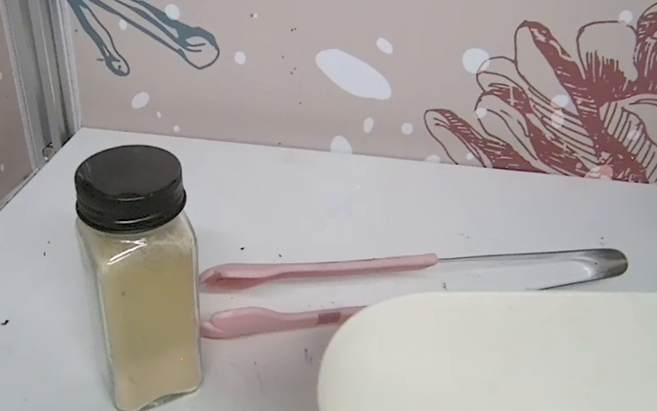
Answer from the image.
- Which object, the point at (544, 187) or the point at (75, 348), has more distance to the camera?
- The point at (544, 187)
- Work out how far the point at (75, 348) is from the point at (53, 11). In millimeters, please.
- 316 mm
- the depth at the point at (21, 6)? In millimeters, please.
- 431 mm
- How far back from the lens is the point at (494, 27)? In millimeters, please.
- 466 mm
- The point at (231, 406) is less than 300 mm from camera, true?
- Yes
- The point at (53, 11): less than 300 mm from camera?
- No
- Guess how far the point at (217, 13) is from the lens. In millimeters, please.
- 463 mm
